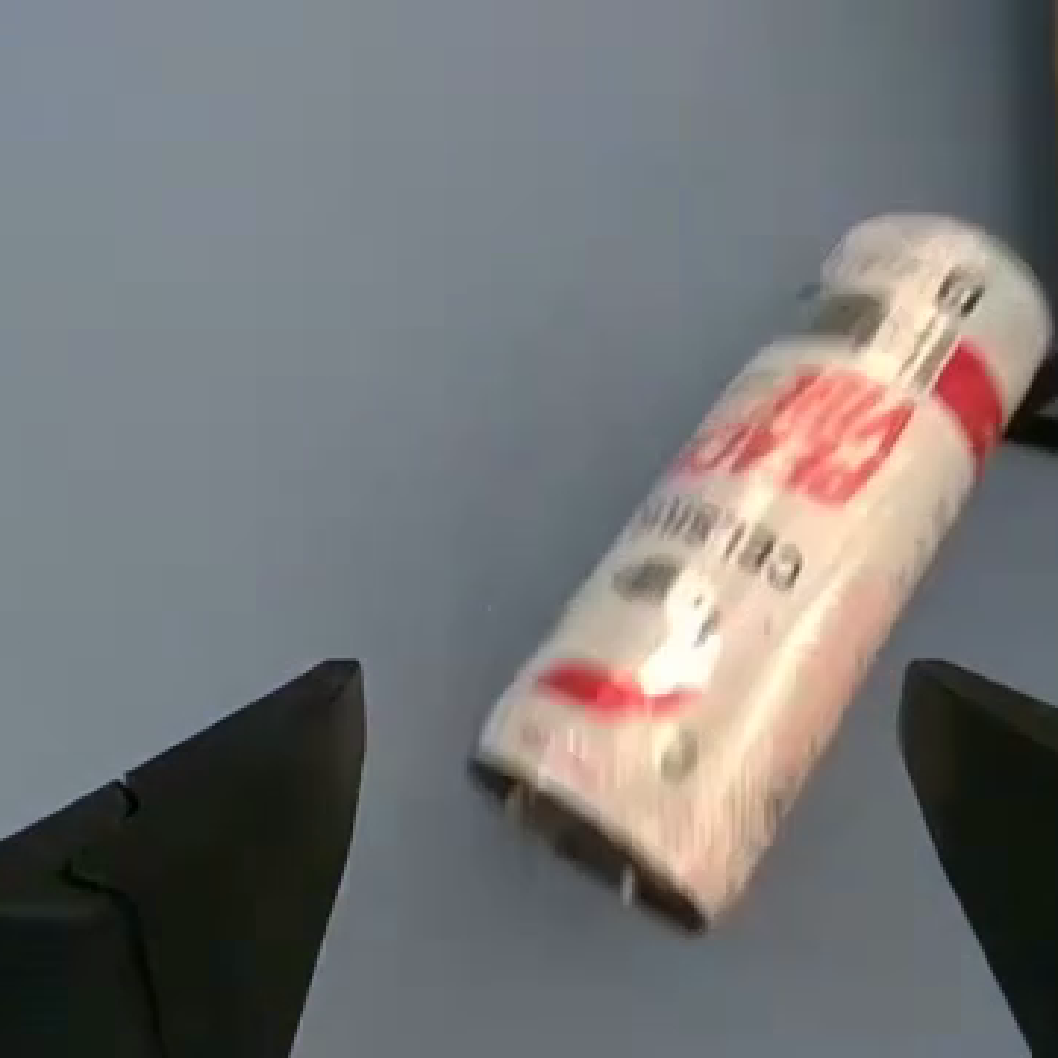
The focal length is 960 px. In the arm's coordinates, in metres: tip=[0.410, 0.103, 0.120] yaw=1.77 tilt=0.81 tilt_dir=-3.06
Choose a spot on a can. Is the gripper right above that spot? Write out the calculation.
Can: at (624, 853)
Going straight down, the gripper lands at: (565, 798)
Error right in the image ≈ 0.012 m
Error up in the image ≈ -0.008 m
Image right, in the arm's axes = (cos(yaw), sin(yaw)) = (cos(1.77), sin(1.77)) = (-0.198, 0.980)
Image up, in the arm's axes = (-sin(yaw), cos(yaw)) = (-0.980, -0.198)
Move = error right · image right + error up · image up = 0.012 · (-0.198, 0.980) + (-0.008) · (-0.980, -0.198) = (0.005, 0.013) m
Target = tip + move = (0.410, 0.103) + (0.005, 0.013) = (0.415, 0.116) m
Length of the move = √(0.005² + 0.013²) = 0.014 m
Lined up (within 0.02 m)? 0.014 < 0.02, so yes
